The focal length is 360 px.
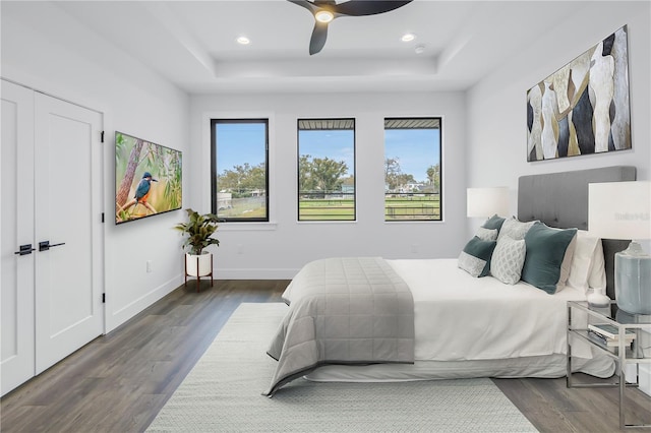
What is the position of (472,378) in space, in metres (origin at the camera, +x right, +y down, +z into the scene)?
(0.97, 1.07, 2.41)

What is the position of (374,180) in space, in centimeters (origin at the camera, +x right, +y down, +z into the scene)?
(71, -52, 525)

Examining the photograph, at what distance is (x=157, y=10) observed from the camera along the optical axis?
301 centimetres

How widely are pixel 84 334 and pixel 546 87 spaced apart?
14.8 ft

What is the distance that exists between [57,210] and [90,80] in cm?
118

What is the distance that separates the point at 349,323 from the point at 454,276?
1034 mm

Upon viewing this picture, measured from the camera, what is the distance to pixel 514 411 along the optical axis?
2.05 m

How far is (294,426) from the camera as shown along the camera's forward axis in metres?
1.94

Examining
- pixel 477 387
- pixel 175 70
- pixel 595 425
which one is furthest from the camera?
pixel 175 70

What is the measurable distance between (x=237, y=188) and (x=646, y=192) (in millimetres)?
4650

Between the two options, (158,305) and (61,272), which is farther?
(158,305)

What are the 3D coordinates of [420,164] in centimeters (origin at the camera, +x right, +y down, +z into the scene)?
(141, -78, 540)

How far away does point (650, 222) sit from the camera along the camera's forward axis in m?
1.82

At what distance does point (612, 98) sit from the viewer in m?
2.47

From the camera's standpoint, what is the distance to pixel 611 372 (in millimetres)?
2404

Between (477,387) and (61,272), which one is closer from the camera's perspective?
(477,387)

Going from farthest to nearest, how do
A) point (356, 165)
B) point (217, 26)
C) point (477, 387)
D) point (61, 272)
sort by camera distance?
point (356, 165), point (217, 26), point (61, 272), point (477, 387)

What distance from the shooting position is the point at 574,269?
8.26 ft

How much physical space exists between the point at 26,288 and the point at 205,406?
149 cm

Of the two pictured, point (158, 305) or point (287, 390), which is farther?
point (158, 305)

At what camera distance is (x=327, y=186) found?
213 inches

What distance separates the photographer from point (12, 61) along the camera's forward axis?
2.34m

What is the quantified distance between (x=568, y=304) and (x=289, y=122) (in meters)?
4.07
